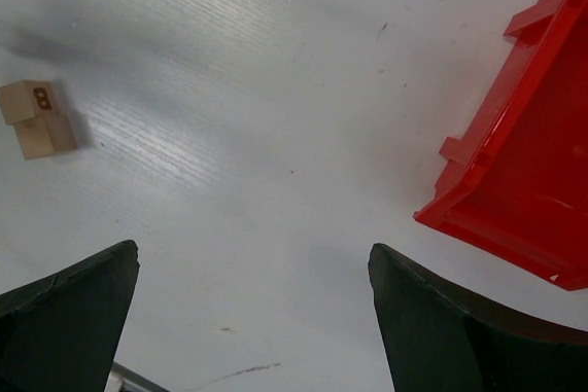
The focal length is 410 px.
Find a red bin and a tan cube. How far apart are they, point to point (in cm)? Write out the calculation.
Red bin: at (511, 187), depth ≈ 29.8 cm
Tan cube: at (24, 100), depth ≈ 31.4 cm
Difference in the image plane ≈ 37.8 cm
Depth difference = 31.4 − 29.8 = 1.6 cm
Total distance = √(difference in the image plane² + depth difference²) = √(37.8² + 1.6²) = 37.8 cm
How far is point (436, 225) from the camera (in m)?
0.282
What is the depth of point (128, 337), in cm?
38.6
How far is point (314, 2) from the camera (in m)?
0.293
